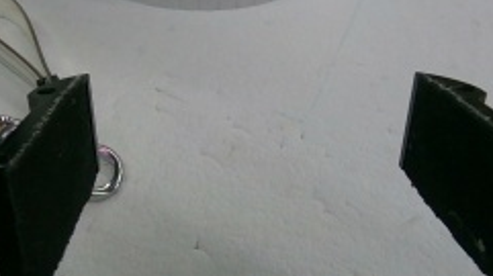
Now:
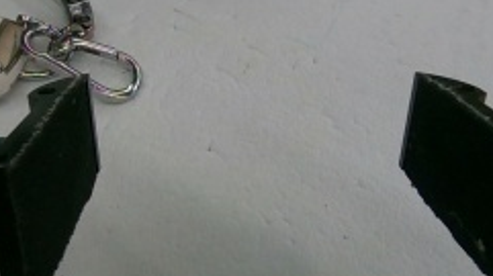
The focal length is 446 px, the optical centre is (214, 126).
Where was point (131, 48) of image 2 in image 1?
[113, 136]
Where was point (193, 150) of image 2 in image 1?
[179, 249]
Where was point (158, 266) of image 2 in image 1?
out of view
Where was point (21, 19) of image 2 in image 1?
[0, 119]
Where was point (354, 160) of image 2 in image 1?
[348, 249]
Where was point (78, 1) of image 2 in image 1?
hidden
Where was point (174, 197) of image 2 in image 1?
out of view
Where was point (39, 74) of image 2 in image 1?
hidden
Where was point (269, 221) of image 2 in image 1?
out of view
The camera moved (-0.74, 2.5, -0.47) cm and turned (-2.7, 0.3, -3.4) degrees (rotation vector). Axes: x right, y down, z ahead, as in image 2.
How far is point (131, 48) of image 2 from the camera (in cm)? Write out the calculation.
Same point in image 1: (113, 136)
Lens distortion: small
Without the rotation = (113, 136) rotated by (2.7, -0.3, 3.4) degrees = (111, 109)
Shift in y = 109 − 48 = 61 px
Pixels from centre = 109 − 126 = -17 px
Depth = (focal length × move down − pixels from centre × move ahead) ÷ shift = (446 × 2.5 − (-17) × (-0.47)) ÷ 61 = (1115 − 7.99) ÷ 61 = 1107.01 ÷ 61 = 18.1 cm
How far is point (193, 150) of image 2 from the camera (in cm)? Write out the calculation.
Same point in image 1: (179, 249)
Lens distortion: small
Without the rotation = (179, 249) rotated by (2.7, -0.3, 3.4) degrees = (171, 224)
Shift in y = 224 − 150 = 74 px
Pixels from centre = 224 − 126 = 98 px
Depth = (focal length × move down − pixels from centre × move ahead) ÷ shift = (446 × 2.5 − 98 × (-0.47)) ÷ 74 = (1115 − (-46.06)) ÷ 74 = 1161.06 ÷ 74 = 15.7 cm
